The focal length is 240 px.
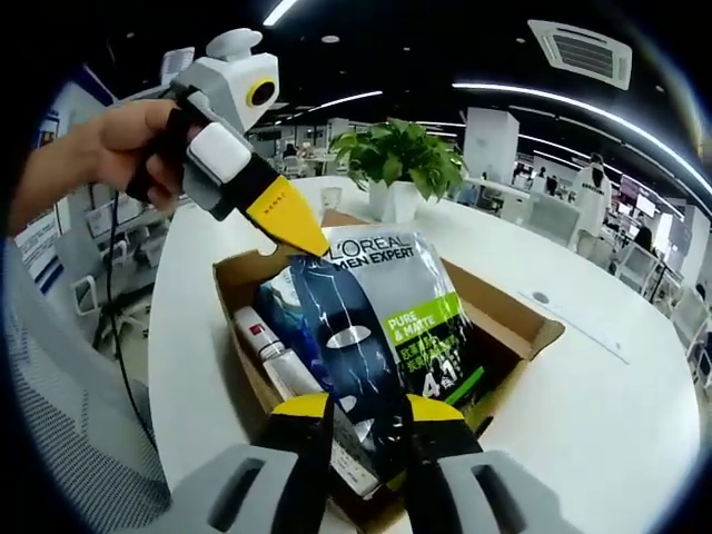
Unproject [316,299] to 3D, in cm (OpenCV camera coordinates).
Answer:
(-2.6, 0.8, 12.0)

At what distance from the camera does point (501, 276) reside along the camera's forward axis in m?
0.43

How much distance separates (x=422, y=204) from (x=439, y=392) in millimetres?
933

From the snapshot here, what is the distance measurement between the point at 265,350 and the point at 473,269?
40.7 cm

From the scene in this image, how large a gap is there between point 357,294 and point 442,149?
0.57 meters

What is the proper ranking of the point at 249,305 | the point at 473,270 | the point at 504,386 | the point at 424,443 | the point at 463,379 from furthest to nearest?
1. the point at 473,270
2. the point at 249,305
3. the point at 463,379
4. the point at 504,386
5. the point at 424,443

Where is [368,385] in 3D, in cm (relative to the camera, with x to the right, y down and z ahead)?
(0.2, 5.4, 11.8)

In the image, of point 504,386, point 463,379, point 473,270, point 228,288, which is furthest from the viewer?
point 473,270

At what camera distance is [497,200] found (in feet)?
11.68

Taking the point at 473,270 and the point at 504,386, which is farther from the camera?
the point at 473,270

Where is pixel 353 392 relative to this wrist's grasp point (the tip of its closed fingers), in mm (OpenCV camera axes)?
(-18, 1, -13)

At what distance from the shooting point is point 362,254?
14.0 centimetres

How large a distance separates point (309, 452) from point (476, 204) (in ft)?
14.58

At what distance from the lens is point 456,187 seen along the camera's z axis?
563 millimetres

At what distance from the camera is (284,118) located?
199.84 inches

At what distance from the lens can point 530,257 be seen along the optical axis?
539 mm

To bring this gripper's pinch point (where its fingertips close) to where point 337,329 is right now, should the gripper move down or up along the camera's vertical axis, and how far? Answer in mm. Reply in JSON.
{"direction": "up", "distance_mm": 32}

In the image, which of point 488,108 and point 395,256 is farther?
point 488,108

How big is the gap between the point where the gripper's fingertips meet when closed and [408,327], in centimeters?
3.5

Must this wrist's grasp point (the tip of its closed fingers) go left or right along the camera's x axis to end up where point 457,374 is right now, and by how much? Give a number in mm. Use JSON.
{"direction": "right", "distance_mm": 52}

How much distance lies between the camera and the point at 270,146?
5319mm

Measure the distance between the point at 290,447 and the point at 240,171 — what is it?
0.12 metres

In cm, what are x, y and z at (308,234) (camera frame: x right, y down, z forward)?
(-2.9, -2.6, 11.6)

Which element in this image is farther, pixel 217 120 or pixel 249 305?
pixel 249 305

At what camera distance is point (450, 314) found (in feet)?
0.53

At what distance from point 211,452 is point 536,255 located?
0.81 meters

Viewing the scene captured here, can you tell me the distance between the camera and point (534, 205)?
53.91 inches
